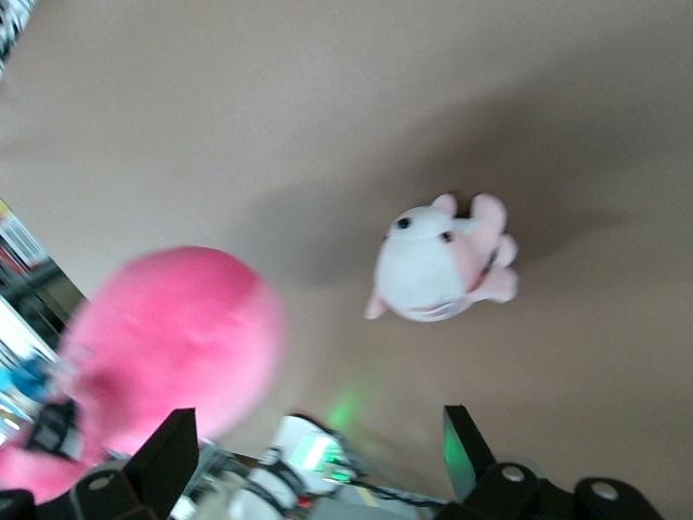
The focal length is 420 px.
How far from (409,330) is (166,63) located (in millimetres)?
539

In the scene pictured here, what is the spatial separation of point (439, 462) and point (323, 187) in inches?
23.67

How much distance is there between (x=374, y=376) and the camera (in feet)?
2.555

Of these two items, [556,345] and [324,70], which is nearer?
[324,70]

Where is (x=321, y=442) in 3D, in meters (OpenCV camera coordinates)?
(-0.065, 0.418, 0.965)

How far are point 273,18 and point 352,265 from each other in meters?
0.343

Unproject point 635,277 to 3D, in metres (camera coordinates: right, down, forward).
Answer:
(0.306, 0.017, 0.444)

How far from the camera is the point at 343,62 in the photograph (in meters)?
0.470

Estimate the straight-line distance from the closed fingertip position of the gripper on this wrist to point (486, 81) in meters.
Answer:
0.372

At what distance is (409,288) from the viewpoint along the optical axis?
385 mm

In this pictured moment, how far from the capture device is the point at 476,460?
0.375 feet

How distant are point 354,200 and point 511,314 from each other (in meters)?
0.257

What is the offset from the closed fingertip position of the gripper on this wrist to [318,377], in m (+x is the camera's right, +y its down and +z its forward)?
(-0.053, 0.183, 0.715)

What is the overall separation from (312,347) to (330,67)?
1.714 feet

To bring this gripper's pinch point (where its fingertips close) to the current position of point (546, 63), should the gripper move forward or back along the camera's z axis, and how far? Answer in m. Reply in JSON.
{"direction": "forward", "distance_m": 0.213}

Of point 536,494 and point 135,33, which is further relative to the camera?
point 135,33

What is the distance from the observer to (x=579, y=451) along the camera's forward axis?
0.625 meters

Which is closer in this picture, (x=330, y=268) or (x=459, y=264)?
(x=459, y=264)

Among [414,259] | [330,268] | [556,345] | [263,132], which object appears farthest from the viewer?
[330,268]

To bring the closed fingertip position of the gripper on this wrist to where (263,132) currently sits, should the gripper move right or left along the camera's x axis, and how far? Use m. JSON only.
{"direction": "left", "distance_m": 0.109}

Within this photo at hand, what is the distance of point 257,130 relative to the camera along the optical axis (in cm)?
58.8

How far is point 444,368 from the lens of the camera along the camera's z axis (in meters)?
0.673

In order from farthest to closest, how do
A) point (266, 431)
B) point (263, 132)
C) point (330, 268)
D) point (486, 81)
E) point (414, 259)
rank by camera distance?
1. point (266, 431)
2. point (330, 268)
3. point (263, 132)
4. point (486, 81)
5. point (414, 259)

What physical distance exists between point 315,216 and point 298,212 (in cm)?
3.2

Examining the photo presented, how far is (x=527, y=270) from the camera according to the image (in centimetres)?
50.2

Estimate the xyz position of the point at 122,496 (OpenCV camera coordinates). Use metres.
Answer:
(-0.053, 0.055, 0.098)

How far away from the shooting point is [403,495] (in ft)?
3.201
